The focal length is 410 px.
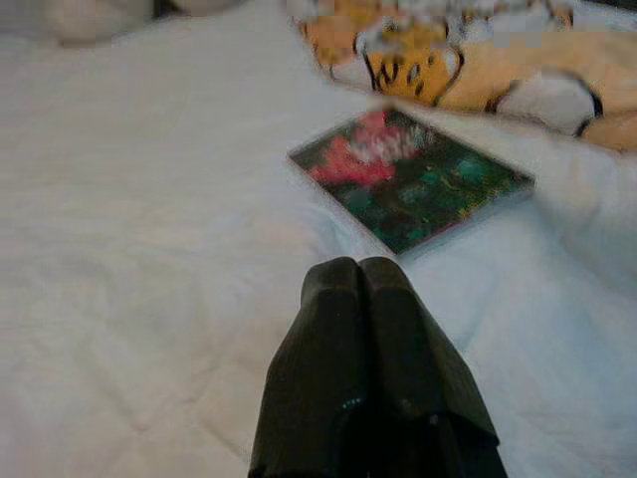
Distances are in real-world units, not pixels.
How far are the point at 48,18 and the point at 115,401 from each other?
1056 mm

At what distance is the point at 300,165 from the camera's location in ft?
1.35

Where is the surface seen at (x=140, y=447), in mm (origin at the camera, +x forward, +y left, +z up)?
(229, 106, -122)

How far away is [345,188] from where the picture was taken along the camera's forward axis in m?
0.37

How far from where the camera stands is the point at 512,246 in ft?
0.98

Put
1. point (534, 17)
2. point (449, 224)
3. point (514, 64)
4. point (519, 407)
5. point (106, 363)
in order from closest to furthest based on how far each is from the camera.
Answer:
point (519, 407) < point (106, 363) < point (449, 224) < point (514, 64) < point (534, 17)

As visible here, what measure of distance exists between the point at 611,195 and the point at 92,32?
1069 mm

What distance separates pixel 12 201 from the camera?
462 mm

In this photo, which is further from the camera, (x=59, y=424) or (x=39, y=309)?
(x=39, y=309)

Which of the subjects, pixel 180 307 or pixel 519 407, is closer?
pixel 519 407

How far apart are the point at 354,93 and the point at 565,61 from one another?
0.24 metres

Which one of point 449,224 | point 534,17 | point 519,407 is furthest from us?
point 534,17

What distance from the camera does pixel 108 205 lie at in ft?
1.39

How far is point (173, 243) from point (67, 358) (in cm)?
12.0

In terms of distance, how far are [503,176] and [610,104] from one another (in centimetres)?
11.8

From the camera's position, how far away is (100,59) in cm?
84.5

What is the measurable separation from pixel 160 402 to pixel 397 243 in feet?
0.64

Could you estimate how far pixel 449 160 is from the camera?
14.52 inches

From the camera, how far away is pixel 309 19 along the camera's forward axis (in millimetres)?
765

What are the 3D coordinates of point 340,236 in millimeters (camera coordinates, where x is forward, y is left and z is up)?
(323, -13, 1)

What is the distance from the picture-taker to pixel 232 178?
419 millimetres

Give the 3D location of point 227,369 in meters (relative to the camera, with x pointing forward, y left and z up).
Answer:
(0.253, 0.062, -0.084)
